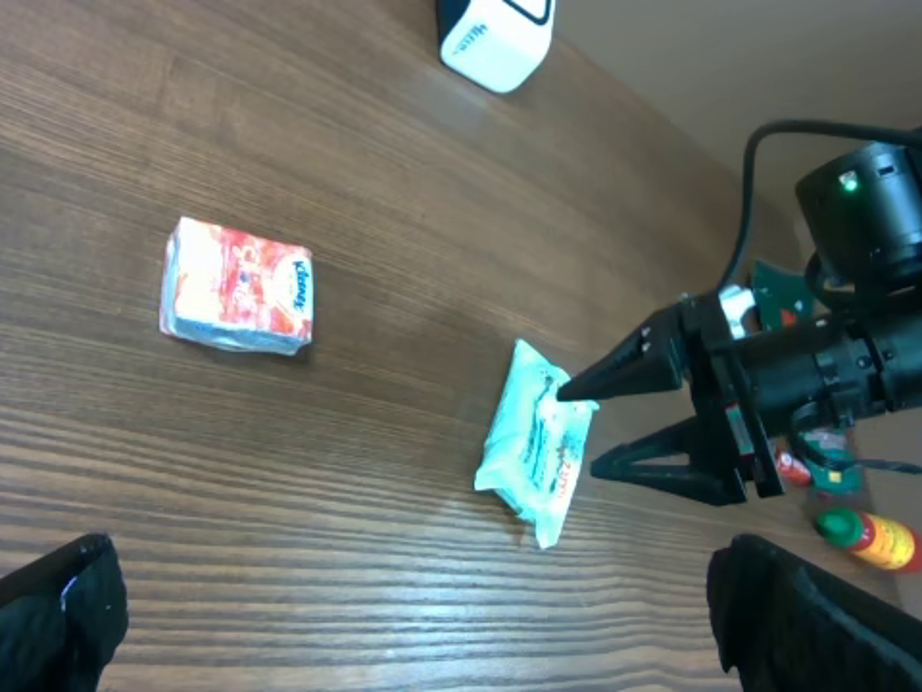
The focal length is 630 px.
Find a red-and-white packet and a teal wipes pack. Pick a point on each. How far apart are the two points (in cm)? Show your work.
Red-and-white packet: pixel (239, 277), depth ≈ 30.7 cm
Teal wipes pack: pixel (529, 469), depth ≈ 40.4 cm
Difference in the image plane ≈ 19.5 cm
Depth difference = 40.4 − 30.7 = 9.7 cm
Distance = √(difference in the image plane² + depth difference²) = √(19.5² + 9.7²) = 21.8 cm
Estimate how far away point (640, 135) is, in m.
0.730
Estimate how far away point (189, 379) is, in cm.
30.4
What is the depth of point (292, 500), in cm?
31.8
